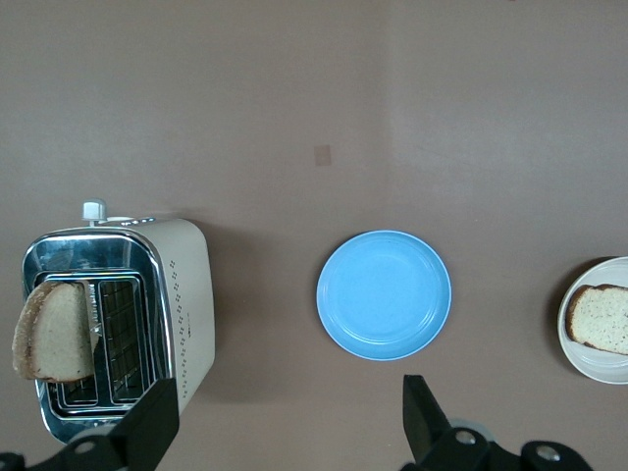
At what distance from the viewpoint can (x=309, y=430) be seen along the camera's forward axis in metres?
0.615

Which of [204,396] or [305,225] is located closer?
[305,225]

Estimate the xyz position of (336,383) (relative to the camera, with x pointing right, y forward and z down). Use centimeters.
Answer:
(3.0, 60.4, 22.8)

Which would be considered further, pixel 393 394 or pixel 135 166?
pixel 393 394

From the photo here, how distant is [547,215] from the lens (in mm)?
566

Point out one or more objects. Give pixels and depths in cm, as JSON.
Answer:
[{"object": "plate", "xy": [589, 360], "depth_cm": 58.1}, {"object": "bread", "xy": [601, 320], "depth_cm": 56.7}]

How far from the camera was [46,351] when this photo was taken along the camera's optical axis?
1.214 ft

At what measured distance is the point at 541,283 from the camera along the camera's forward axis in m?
0.579

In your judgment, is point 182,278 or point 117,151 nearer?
point 182,278

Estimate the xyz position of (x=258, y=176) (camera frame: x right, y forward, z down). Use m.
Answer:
(-0.087, 0.563, -0.094)

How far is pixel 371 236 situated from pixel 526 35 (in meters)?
0.359

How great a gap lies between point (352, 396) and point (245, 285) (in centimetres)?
24.7

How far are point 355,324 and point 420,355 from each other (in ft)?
0.383

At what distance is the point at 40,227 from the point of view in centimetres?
57.5

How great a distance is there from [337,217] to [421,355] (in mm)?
255

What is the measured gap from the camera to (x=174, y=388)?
14.9 cm

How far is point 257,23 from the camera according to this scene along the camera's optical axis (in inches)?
21.02

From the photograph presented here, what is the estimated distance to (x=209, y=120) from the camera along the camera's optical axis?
0.552m
